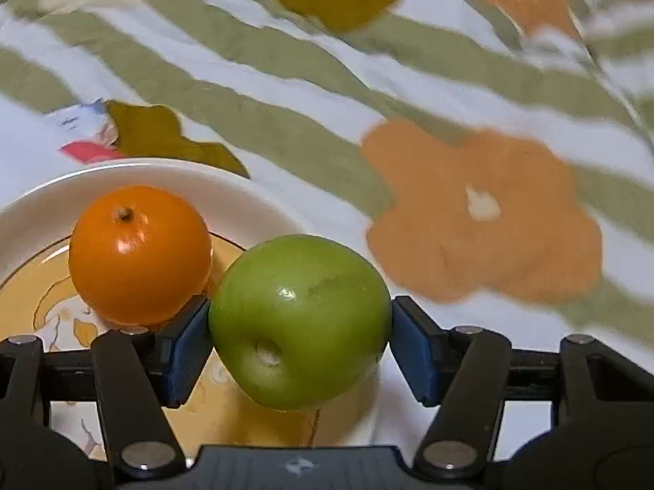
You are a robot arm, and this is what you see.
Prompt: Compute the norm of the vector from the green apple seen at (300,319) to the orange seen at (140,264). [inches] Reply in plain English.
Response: Around 3.7 inches.

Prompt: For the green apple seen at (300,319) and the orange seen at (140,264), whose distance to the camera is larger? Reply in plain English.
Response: It's the orange.

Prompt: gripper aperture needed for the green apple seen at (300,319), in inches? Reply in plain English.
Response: Just about 1.9 inches.

